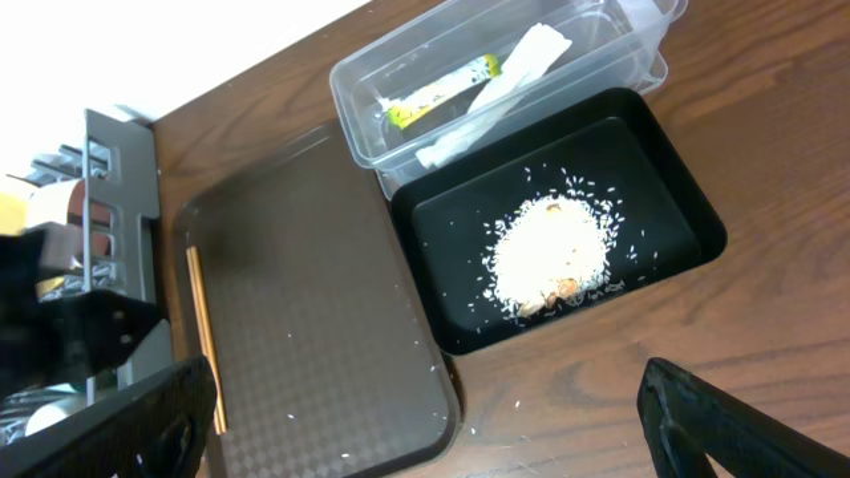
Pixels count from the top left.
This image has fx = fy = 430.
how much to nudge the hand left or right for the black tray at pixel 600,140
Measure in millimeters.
184 right
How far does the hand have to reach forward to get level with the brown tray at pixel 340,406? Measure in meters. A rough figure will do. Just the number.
0.27
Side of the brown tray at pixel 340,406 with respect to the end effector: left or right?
left
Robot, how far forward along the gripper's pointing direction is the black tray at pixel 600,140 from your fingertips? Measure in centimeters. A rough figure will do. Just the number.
38
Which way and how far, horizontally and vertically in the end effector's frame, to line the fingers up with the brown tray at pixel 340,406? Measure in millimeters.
88 left, 287 down
